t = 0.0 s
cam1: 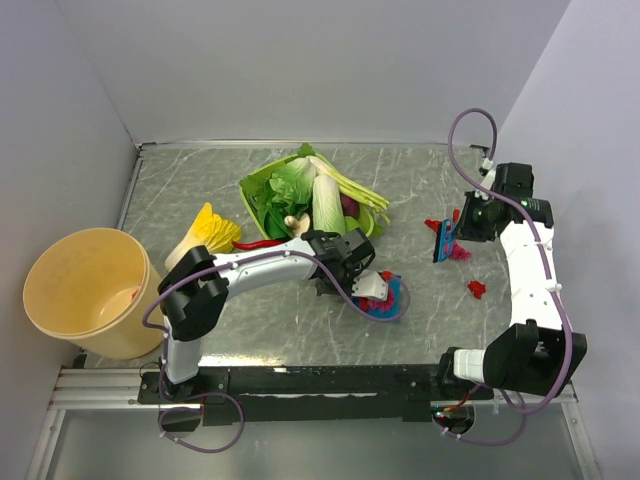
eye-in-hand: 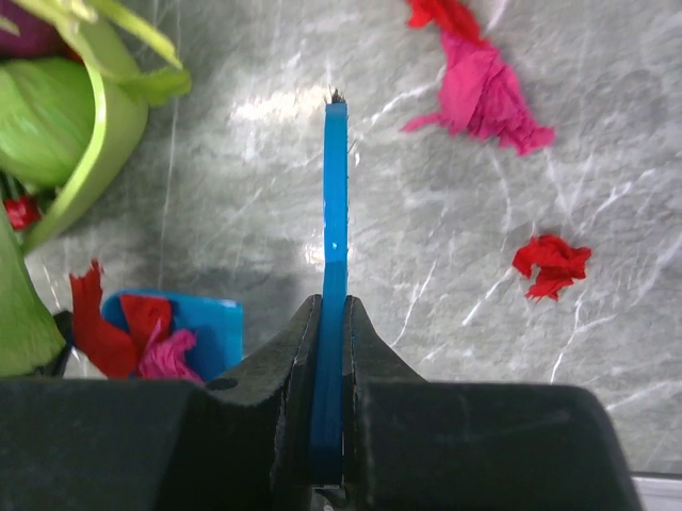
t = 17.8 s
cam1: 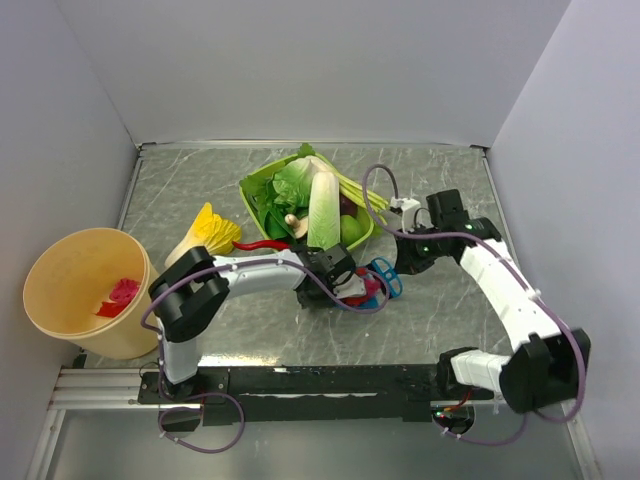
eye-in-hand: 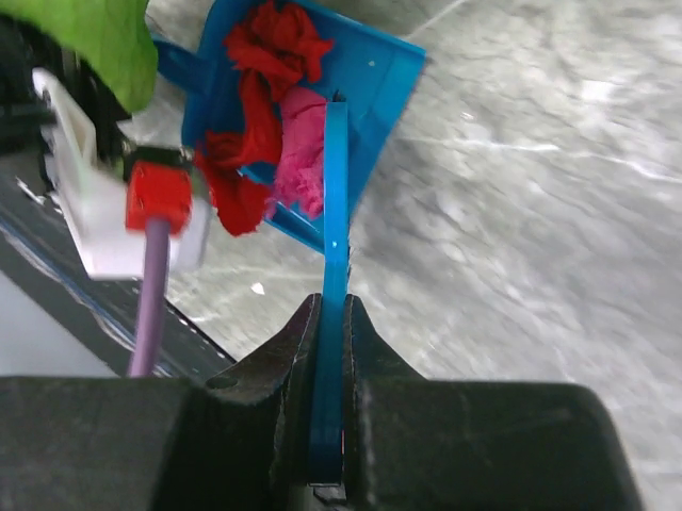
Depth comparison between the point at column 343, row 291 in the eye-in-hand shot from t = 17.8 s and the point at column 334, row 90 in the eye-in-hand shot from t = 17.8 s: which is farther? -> the point at column 334, row 90 in the eye-in-hand shot from t = 17.8 s
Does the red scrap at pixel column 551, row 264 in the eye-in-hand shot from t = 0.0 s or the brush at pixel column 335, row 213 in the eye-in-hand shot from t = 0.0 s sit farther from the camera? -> the red scrap
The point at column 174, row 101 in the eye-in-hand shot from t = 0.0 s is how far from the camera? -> around 336 mm
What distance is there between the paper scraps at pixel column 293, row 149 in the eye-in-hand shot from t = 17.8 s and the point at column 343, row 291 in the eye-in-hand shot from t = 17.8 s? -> around 125 mm
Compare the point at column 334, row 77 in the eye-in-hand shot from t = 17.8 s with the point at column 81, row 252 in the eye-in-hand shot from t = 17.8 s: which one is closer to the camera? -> the point at column 81, row 252 in the eye-in-hand shot from t = 17.8 s
